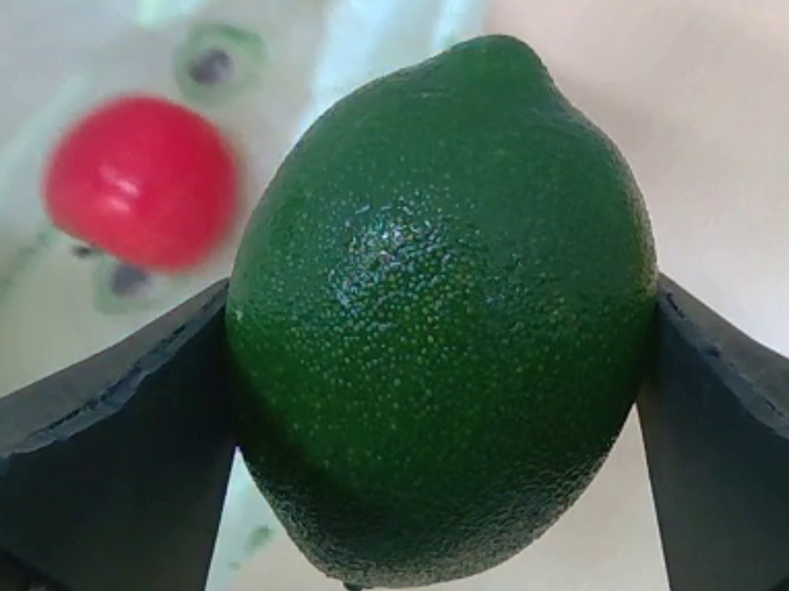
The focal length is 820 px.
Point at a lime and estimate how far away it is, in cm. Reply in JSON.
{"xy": [443, 308], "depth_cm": 11.1}
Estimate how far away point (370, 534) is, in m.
0.12
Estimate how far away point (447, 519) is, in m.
0.12
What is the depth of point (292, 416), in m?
0.12
